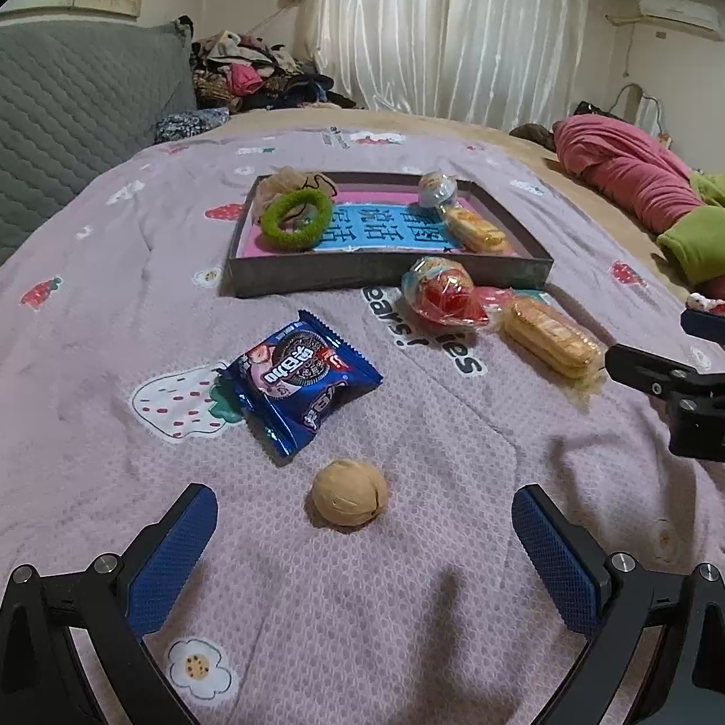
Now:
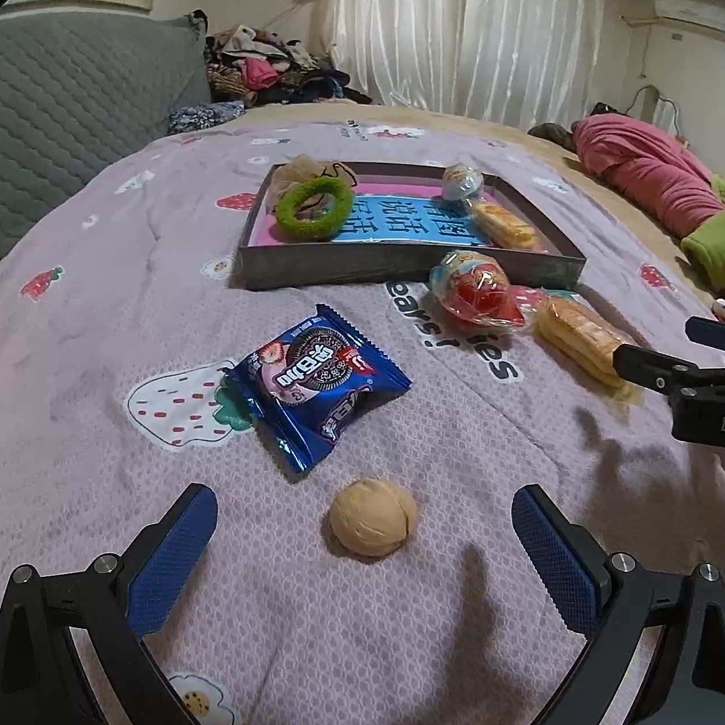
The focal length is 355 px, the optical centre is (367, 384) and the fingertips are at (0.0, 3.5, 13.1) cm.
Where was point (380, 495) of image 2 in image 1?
[354, 472]
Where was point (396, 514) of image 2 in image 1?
[368, 489]
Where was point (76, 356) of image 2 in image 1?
[78, 363]
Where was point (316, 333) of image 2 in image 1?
[298, 336]
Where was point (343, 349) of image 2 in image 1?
[321, 349]
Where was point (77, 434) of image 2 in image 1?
[84, 433]
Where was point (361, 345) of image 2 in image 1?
[338, 346]
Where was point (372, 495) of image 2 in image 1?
[346, 471]
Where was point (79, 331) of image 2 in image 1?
[80, 339]
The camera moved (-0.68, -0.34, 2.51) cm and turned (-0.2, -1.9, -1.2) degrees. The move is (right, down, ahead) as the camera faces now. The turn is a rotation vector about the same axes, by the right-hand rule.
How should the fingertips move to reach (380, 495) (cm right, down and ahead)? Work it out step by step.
Same point in image 1: (354, 472)
Lens distortion: small
With the camera's turn undone = (354, 472) rotated by (0.2, 1.9, 1.2) degrees = (364, 470)
Disparity in y = 470 − 495 = -25 px
Pixels from centre = 470 − 384 = 86 px
Depth = (focal length × move down − pixels from centre × move ahead) ÷ disparity = (355 × (-0.34) − 86 × 2.51) ÷ (-25) = (-120.7 − 215.86) ÷ (-25) = -336.56 ÷ (-25) = 13.5 cm
Right of the camera ≈ 0.5 cm
Down from the camera ≈ 4.4 cm
From the fingertips = (right, down, depth) − fingertips = (0.5, 4.4, 13.5) − (0.0, 3.5, 13.1) = (0.5, 0.9, 0.4) cm
If I closed now, would that point be between the fingertips? yes
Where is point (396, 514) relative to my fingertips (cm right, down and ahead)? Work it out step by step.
Same point in image 1: (368, 489)
Lens distortion: too large to triangulate
Depth ≈ 12.4 cm
Right of the camera ≈ 1.1 cm
Down from the camera ≈ 4.8 cm
From the fingertips = (right, down, depth) − fingertips = (1.1, 4.8, 12.4) − (0.0, 3.5, 13.1) = (1.1, 1.3, -0.7) cm
If I closed now, would that point be between the fingertips? maybe
